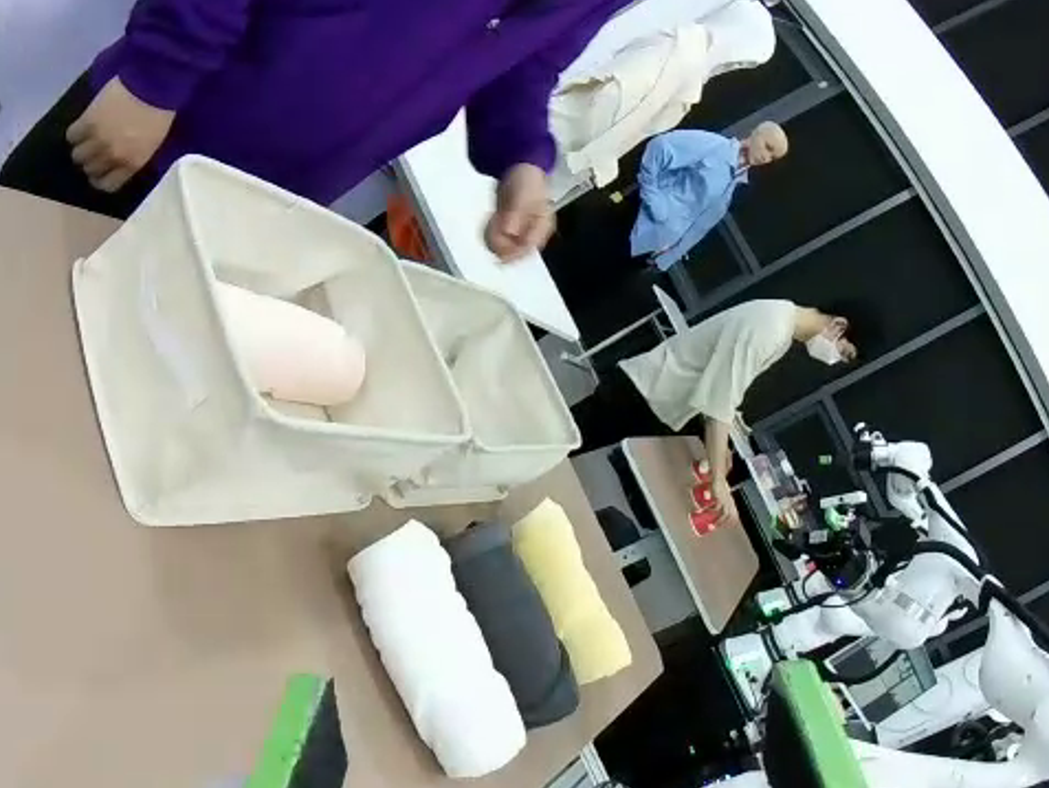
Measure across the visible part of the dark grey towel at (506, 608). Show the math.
Physical size ≈ 20.1 cm
Edge pixels: (469, 529), (558, 718)
Apparent size = √((558 − 469)² + (718 − 529)²) = 209 px
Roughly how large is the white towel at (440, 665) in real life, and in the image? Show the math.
Physical size ≈ 20.4 cm
Edge pixels: (382, 539), (490, 770)
Apparent size = √((490 − 382)² + (770 − 539)²) = 255 px
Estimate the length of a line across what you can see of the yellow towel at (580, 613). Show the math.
Physical size ≈ 21.0 cm
Edge pixels: (531, 511), (609, 674)
Apparent size = √((609 − 531)² + (674 − 511)²) = 181 px
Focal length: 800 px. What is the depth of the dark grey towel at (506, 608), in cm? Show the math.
Distance = focal length × physical size / apparent size = 800 × 20.1 / 209 = 76.9 cm
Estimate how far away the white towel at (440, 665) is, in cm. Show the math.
Distance = focal length × physical size / apparent size = 800 × 20.4 / 255 = 64.0 cm
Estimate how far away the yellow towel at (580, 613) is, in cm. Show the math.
Distance = focal length × physical size / apparent size = 800 × 21.0 / 181 = 92.8 cm
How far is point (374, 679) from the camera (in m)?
0.629
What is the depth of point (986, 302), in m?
3.753
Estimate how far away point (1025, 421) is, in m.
3.717
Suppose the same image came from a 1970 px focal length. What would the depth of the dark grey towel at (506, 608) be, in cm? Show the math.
Distance = focal length × physical size / apparent size = 1970 × 20.1 / 209 = 189.5 cm
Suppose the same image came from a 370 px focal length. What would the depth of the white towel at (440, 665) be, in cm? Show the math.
Distance = focal length × physical size / apparent size = 370 × 20.4 / 255 = 29.6 cm
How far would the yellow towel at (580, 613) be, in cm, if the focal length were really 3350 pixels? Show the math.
Distance = focal length × physical size / apparent size = 3350 × 21.0 / 181 = 388.7 cm
